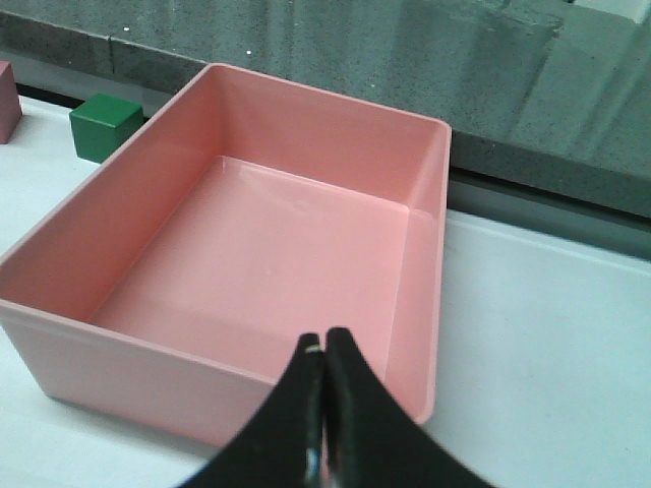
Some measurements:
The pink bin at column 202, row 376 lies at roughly 25.4 cm from the camera.
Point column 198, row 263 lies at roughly 42.3 cm from the camera.
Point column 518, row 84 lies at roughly 60.6 cm from the camera.
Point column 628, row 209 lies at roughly 50.2 cm from the camera.
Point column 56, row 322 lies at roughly 25.2 cm from the camera.
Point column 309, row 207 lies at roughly 50.8 cm from the camera.
